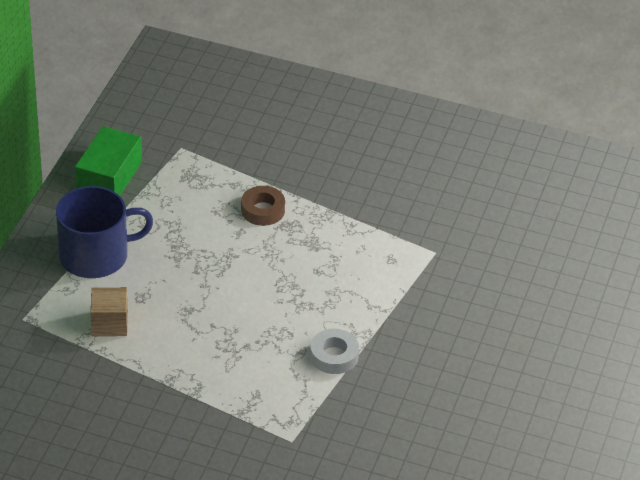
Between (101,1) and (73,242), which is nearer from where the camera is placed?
(73,242)

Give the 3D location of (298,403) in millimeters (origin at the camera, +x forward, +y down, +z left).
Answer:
(2864, 207, 27)

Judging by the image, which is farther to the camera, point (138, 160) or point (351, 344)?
point (138, 160)

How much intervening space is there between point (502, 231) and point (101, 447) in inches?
25.84

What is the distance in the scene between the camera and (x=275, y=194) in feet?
10.20

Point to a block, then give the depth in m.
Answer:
(109, 160), 3.105 m

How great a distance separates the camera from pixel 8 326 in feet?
9.66

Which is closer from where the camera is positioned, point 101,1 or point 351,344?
point 351,344

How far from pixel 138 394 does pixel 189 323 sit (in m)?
0.14

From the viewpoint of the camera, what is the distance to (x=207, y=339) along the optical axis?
2938 mm

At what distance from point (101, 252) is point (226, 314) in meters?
0.18

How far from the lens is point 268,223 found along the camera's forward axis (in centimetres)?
309.1

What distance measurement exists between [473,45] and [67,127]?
0.83 metres

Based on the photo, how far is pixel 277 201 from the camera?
3100 millimetres

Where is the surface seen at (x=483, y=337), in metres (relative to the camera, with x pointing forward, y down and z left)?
(2.957, 0.127, -0.213)

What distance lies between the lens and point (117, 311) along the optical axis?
290.5cm

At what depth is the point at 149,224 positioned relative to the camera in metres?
3.02

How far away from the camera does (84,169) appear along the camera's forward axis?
3091mm
